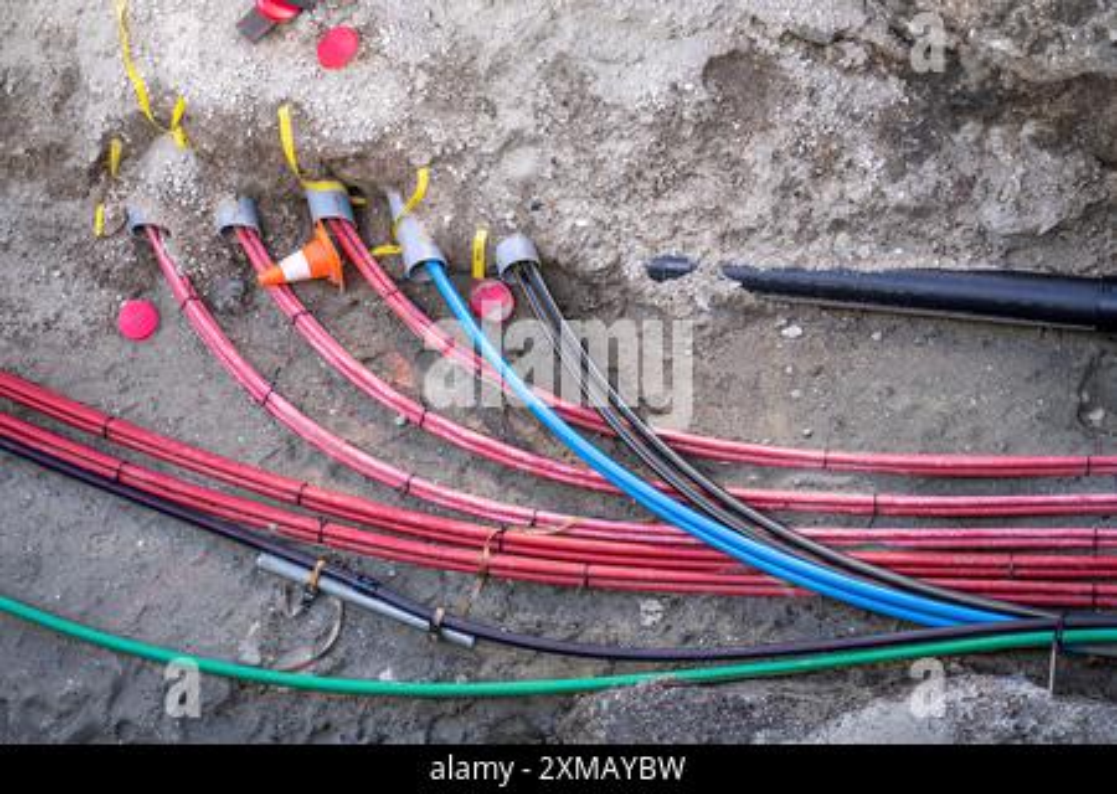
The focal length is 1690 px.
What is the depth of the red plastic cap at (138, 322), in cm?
461.3
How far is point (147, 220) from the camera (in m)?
4.605
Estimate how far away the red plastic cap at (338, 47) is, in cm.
442.2
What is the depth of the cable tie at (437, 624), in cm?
417.2
